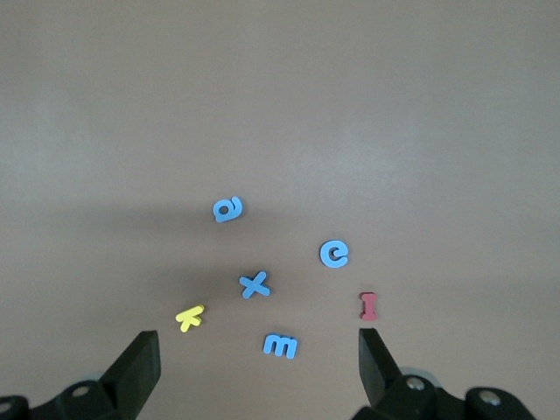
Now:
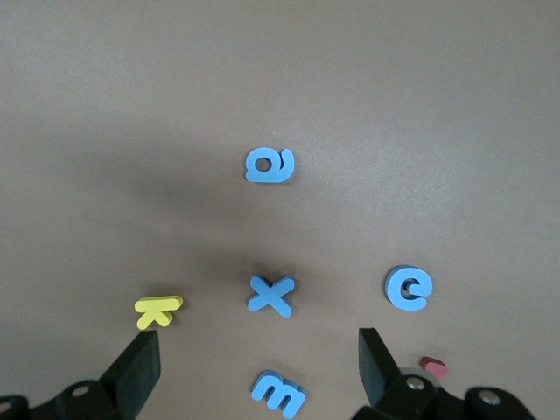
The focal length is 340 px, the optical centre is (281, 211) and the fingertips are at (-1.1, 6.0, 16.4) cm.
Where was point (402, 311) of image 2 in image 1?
[335, 268]
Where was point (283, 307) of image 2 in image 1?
[263, 290]
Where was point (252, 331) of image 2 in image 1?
[251, 311]
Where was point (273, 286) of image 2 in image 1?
[254, 279]
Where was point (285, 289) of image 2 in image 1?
[261, 278]
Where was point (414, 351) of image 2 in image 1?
[353, 291]
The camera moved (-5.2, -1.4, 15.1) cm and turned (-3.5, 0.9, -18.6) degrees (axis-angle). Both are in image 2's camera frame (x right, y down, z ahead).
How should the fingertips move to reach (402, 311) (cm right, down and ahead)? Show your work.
In image 1: (335, 268)
Lens distortion: small
Corrected for the turn = (335, 268) rotated by (3.5, -0.9, 18.6) degrees = (312, 260)
Shift in x = 312 - 402 = -90 px
Pixels from centre = 312 - 281 = 31 px
Depth = (focal length * move right - pixels from centre * move ahead) / shift = (340 * (-5.2) - 31 * 15.1) / (-90) = (-1768 - 468.1) / (-90) = -2236.1 / (-90) = 24.8 cm
Right of the camera = (x - centre x) * depth / focal length = (402 - 281) * 24.8 / 340 = 8.8 cm
Down from the camera = (y - centre y) * depth / focal length = (311 - 211) * 24.8 / 340 = 7.3 cm
Offset = (right, down, depth) - fingertips = (8.8, 7.3, 24.8) - (-1.1, 6.0, 16.4) = (9.9, 1.3, 8.4) cm
Between the fingers? no
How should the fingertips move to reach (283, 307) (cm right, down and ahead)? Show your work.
In image 1: (263, 290)
Lens distortion: small
Corrected for the turn = (263, 290) rotated by (3.5, -0.9, 18.6) degrees = (237, 258)
Shift in y = 258 - 307 = -49 px
Pixels from centre = 258 - 211 = 47 px
Depth = (focal length * move down - pixels from centre * move ahead) / shift = (340 * (-1.4) - 47 * 15.1) / (-49) = (-476 - 709.7) / (-49) = -1185.7 / (-49) = 24.2 cm
Right of the camera = (x - centre x) * depth / focal length = (283 - 281) * 24.2 / 340 = 0.1 cm
Down from the camera = (y - centre y) * depth / focal length = (307 - 211) * 24.2 / 340 = 6.8 cm
Offset = (right, down, depth) - fingertips = (0.1, 6.8, 24.2) - (-1.1, 6.0, 16.4) = (1.2, 0.8, 7.8) cm
Between the fingers? no
